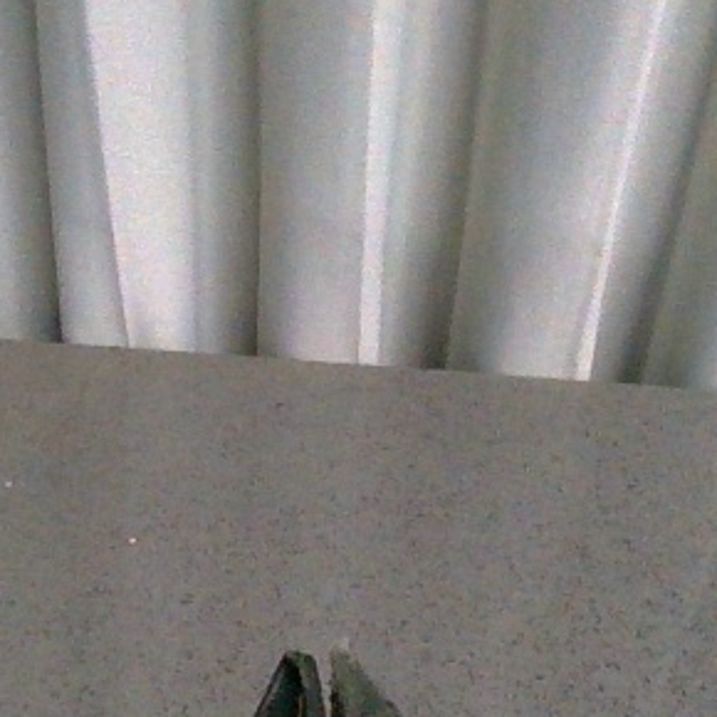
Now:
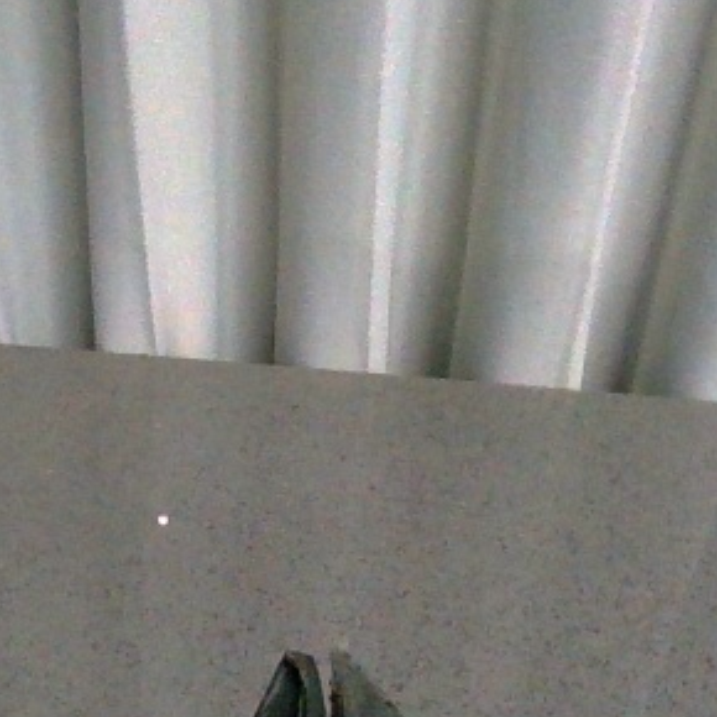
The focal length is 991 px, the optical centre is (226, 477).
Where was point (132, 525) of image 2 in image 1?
[100, 548]
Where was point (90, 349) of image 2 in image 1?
[56, 342]
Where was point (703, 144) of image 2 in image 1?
out of view
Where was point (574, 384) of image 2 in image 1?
[583, 375]
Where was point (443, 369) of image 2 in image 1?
[440, 360]
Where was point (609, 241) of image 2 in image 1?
[621, 222]
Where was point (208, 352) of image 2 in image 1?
[185, 343]
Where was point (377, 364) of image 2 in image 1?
[368, 355]
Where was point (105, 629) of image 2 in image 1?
[67, 673]
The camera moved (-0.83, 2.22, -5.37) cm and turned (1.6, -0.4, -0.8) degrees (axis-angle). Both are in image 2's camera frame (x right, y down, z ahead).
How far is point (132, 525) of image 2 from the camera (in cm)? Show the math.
Match in image 1: (100, 548)
Lens distortion: small
Without the rotation = (100, 548) rotated by (-1.6, 0.4, 0.8) degrees = (106, 574)
Parallax in y = 574 - 525 = 49 px
Pixels from centre = 574 - 477 = 97 px
Depth = (focal length * move down - pixels from centre * move ahead) / parallax = (991 * 2.22 - 97 * (-5.37)) / 49 = (2200.02 - (-520.89)) / 49 = 2720.91 / 49 = 55.5 cm
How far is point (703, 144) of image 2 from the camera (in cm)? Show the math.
Match in image 1: out of view, so can't triangulate
Estimated depth ≈ 61.3 cm
